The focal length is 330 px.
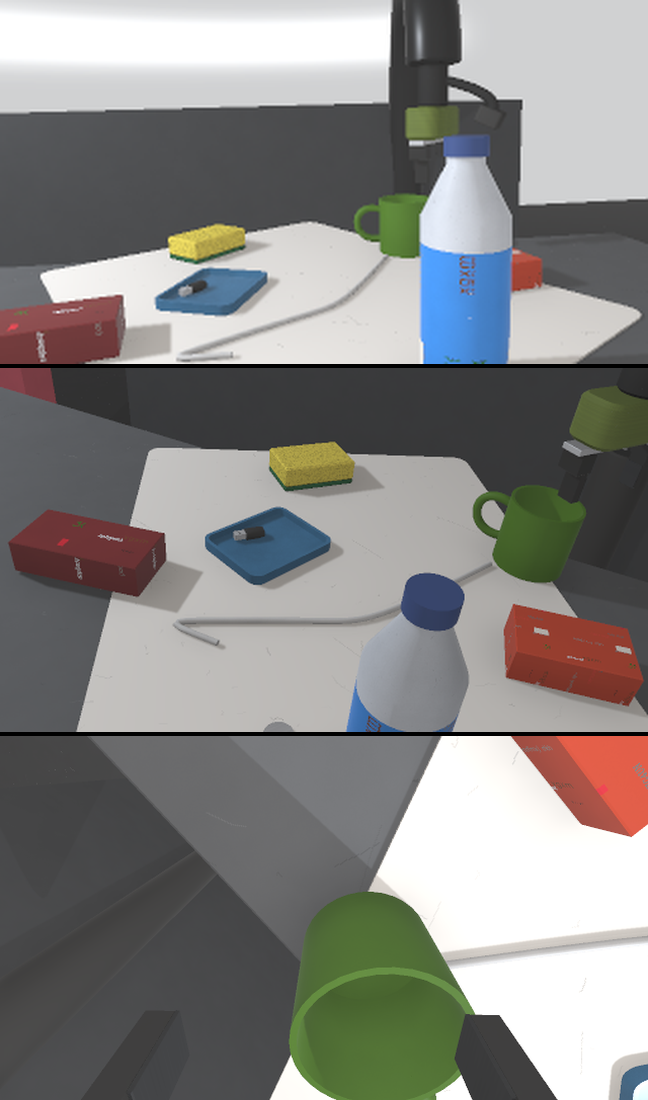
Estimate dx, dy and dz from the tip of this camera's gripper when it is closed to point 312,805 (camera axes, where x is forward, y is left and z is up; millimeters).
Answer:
(73, 5, 91)

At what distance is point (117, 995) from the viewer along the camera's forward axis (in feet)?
1.476

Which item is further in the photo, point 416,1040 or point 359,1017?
point 359,1017

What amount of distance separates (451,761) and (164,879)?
61.6 centimetres

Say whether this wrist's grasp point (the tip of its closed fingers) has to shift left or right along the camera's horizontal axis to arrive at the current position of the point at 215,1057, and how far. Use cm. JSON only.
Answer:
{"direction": "left", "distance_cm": 17.2}

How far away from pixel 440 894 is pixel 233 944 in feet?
2.070

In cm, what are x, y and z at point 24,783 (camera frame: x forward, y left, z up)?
(96.6, 87.2, 39.4)

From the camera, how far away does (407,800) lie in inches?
6.58

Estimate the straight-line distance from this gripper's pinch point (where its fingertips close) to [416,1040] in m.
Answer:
0.093

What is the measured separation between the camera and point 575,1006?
21.8cm

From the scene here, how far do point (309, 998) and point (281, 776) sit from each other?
109 mm

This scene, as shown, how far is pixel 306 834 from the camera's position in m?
0.176

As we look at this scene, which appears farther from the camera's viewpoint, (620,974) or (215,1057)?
(215,1057)

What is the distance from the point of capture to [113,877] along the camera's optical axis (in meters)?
0.567

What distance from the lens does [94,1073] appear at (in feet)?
1.221

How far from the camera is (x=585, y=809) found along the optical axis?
0.151 metres

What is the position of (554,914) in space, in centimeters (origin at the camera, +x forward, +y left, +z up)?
(19.0, -13.3, 0.2)

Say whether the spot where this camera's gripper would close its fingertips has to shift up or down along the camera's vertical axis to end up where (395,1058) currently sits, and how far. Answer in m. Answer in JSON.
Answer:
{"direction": "down", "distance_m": 0.038}

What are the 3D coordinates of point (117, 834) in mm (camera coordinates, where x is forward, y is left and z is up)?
(640, 398, 161)

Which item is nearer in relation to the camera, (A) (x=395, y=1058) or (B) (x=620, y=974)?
(A) (x=395, y=1058)

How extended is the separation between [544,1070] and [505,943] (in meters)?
0.119

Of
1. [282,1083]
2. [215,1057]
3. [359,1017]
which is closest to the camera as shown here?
[359,1017]

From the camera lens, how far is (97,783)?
2.224 ft

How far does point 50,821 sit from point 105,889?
0.132 m

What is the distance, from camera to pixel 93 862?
54.7 cm

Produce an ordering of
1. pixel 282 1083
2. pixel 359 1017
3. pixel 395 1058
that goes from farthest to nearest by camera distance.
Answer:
pixel 282 1083 > pixel 359 1017 > pixel 395 1058

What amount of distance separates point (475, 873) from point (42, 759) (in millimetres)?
1238
